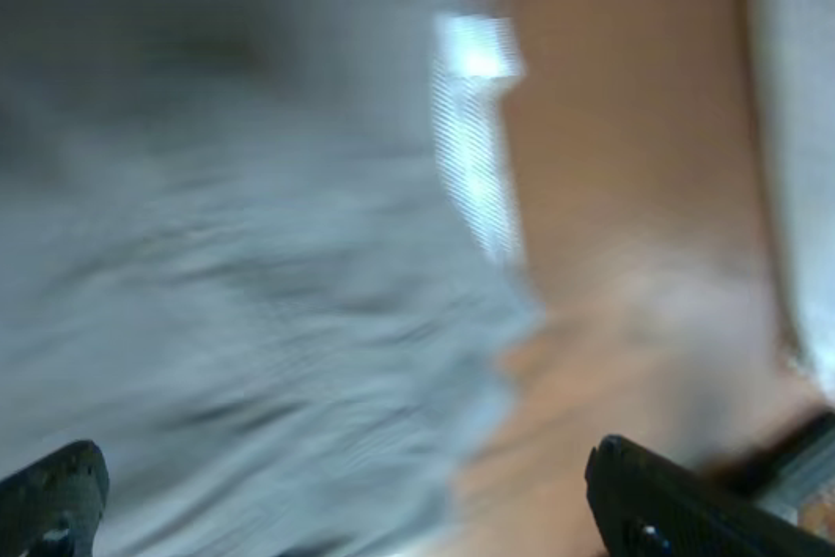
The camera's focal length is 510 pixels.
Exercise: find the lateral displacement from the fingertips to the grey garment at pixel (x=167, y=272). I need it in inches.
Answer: Probably 2.8 inches left.
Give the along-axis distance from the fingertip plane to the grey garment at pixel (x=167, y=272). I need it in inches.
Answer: Something like 4.5 inches.
